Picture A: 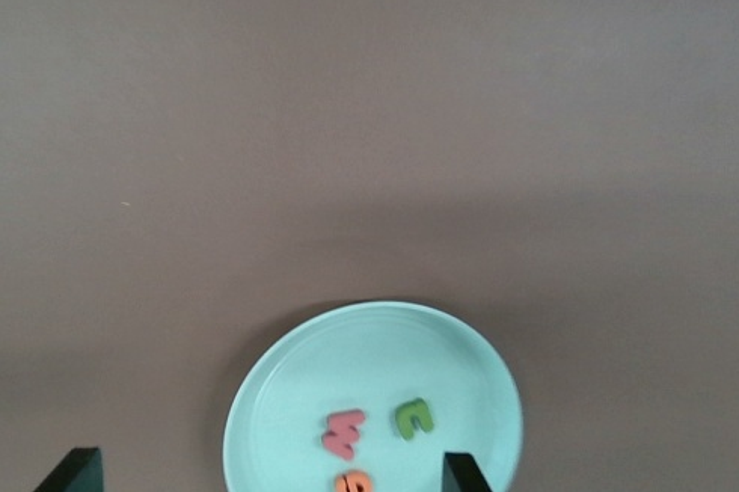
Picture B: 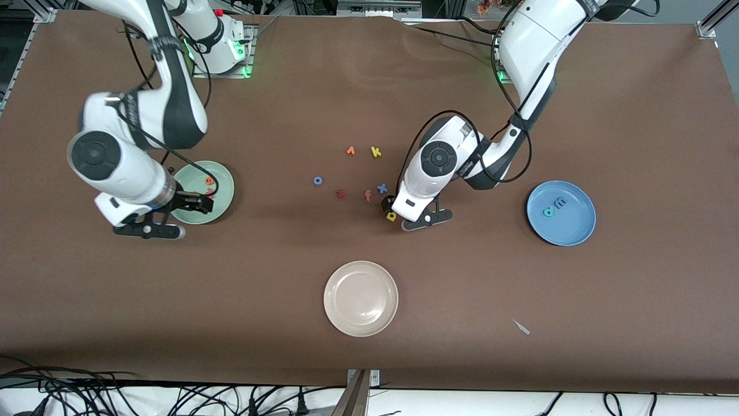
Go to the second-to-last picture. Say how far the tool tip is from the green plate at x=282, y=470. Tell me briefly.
246 millimetres away.

